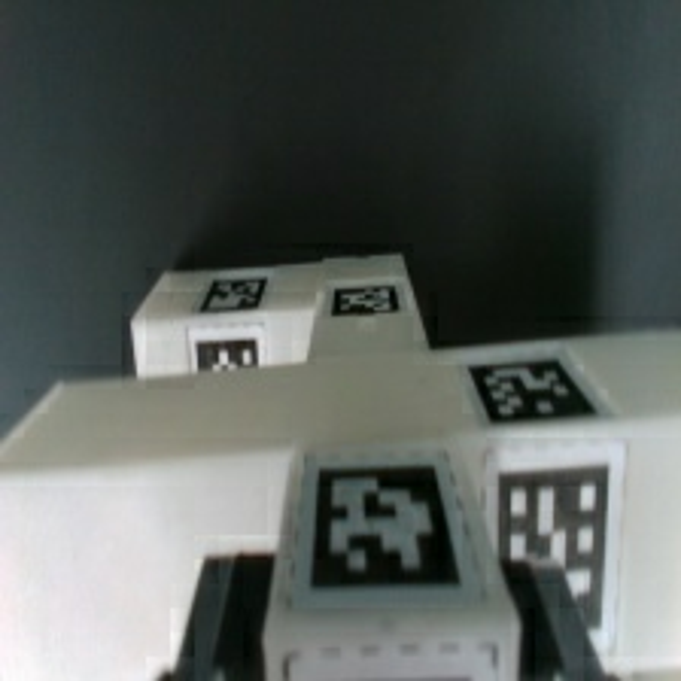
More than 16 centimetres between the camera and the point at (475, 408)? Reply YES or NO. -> NO
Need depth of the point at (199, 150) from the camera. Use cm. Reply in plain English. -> The camera is 17.9 centimetres from the point at (199, 150).
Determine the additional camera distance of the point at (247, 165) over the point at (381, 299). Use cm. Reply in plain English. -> Roughly 2.7 centimetres.
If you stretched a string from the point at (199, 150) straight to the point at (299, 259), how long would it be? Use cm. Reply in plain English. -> ~4.3 centimetres
